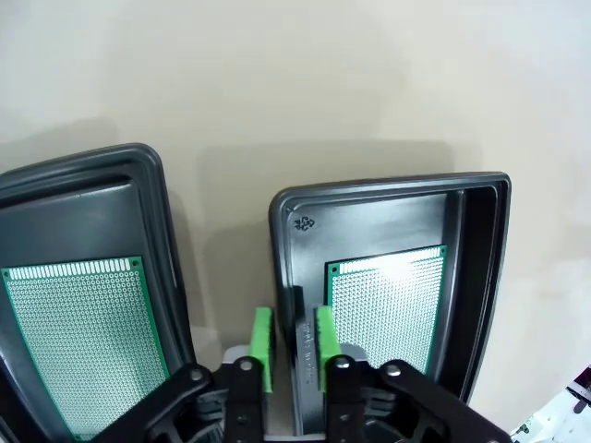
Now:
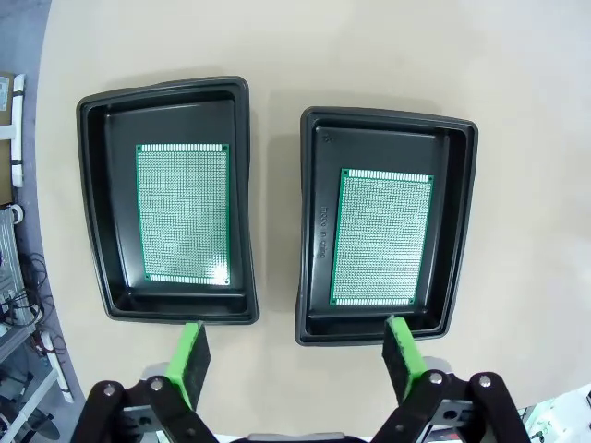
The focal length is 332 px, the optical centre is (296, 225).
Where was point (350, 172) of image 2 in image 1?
[341, 267]
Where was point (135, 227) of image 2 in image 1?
[38, 381]
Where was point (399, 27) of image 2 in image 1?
[395, 32]
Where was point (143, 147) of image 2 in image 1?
[11, 272]
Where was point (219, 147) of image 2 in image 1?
[125, 263]
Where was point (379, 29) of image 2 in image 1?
[367, 36]
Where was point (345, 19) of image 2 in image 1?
[316, 20]
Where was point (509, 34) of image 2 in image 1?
[517, 41]
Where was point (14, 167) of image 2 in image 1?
out of view
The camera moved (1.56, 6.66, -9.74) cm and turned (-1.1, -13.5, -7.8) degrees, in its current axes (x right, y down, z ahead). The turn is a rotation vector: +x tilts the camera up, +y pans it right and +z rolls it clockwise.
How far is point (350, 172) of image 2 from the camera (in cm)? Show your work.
Match in image 1: (341, 267)
Lens distortion: small
With the camera's turn undone = (341, 267) rotated by (1.1, 13.5, 7.8) degrees = (418, 274)
Disparity in y = 274 - 172 = 102 px
Pixels from centre = 274 - 225 = 49 px
Depth = (focal length * move down - pixels from centre * move ahead) / disparity = (332 * 6.66 - 49 * (-9.74)) / 102 = (2211.12 - (-477.26)) / 102 = 2688.38 / 102 = 26.4 cm
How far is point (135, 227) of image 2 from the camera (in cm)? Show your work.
Match in image 1: (38, 381)
Lens distortion: too large to triangulate
Depth by eye ~ 26.5 cm
